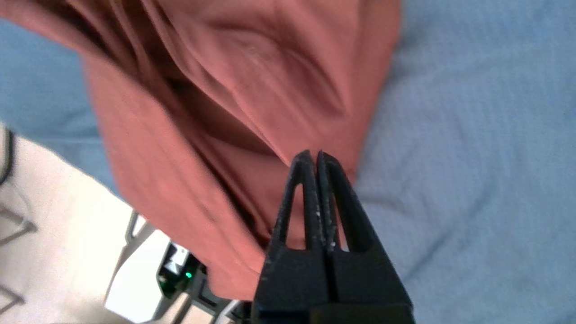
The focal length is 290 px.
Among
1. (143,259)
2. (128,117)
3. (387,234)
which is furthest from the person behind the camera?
(143,259)

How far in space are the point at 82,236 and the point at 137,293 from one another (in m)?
0.553

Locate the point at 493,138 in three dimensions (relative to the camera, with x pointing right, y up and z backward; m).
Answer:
(0.161, 0.020, -0.227)

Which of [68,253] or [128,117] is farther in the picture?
[68,253]

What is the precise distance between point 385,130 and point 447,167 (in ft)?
0.191

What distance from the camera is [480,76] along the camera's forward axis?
22.0 cm

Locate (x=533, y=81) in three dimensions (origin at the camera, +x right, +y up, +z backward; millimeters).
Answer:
(181, 61, -213)

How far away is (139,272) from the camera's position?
0.781 m

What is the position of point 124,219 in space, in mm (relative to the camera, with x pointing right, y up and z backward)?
(-640, -218, -1117)

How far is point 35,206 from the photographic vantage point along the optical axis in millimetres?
1182

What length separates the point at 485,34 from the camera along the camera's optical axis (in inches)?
8.35

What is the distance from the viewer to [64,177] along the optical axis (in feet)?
3.716

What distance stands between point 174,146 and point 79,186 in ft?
3.959

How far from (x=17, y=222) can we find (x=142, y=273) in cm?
86.5

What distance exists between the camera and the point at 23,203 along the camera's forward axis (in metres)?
1.191

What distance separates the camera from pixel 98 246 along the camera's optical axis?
1159 millimetres

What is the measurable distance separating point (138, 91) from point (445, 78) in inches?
8.69

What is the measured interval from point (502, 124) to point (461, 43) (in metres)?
0.072

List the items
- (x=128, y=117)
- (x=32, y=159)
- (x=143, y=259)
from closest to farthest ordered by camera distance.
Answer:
(x=128, y=117), (x=143, y=259), (x=32, y=159)

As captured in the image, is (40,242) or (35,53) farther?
(40,242)

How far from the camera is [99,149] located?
11.82 inches

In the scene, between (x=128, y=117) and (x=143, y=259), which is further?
(x=143, y=259)

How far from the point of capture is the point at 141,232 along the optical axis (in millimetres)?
787
